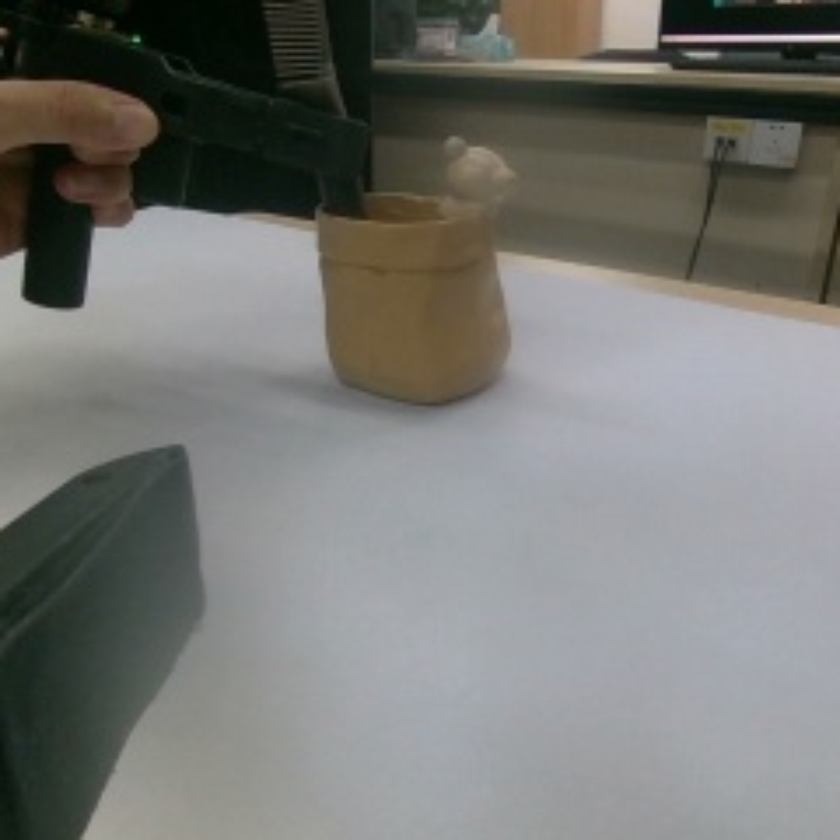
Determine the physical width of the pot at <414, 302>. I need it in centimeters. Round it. ~8 cm
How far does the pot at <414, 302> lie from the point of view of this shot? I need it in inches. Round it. ~12 in
